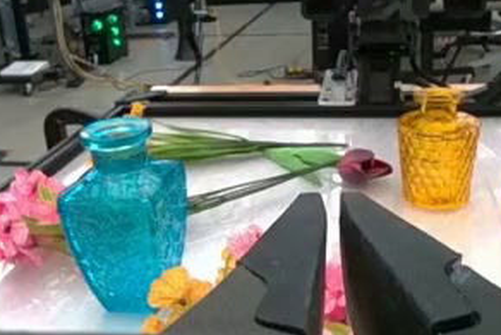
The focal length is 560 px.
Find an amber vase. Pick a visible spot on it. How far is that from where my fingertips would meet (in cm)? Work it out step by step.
Where the fingertips would meet: at (332, 228), depth ~ 11.0 cm
Amber vase: at (438, 131), depth ~ 47.9 cm
Ahead = object depth - fingertip depth = 47.9 - 11.0 = 36.9 cm
Right of the fingertips ~ 12.6 cm
Down from the fingertips ~ -1.9 cm
Distance = sqrt(ahead**2 + right**2 + down**2) = sqrt(36.9**2 + 12.6**2 + (-1.9)**2) = 39.0 cm
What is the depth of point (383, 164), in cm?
55.6
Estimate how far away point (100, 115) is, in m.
0.755
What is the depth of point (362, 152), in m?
0.554
